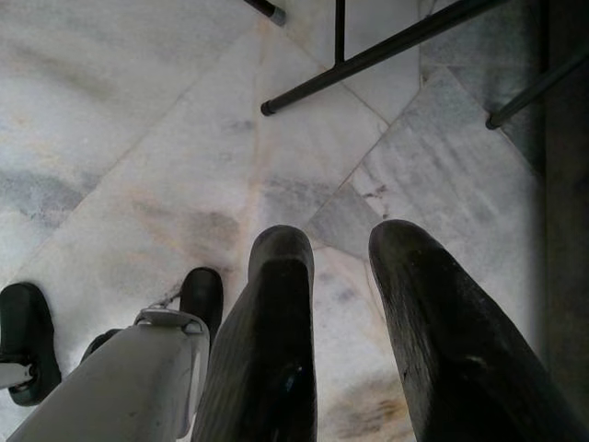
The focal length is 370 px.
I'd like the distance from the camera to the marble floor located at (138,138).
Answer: 0.631 m from the camera.
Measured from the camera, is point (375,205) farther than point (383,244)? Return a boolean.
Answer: True
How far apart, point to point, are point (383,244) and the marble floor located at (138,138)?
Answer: About 0.629 m apart.
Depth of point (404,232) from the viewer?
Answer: 0.088 m.
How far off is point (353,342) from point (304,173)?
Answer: Just about 0.317 m.
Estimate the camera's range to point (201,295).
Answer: 0.606 m from the camera.
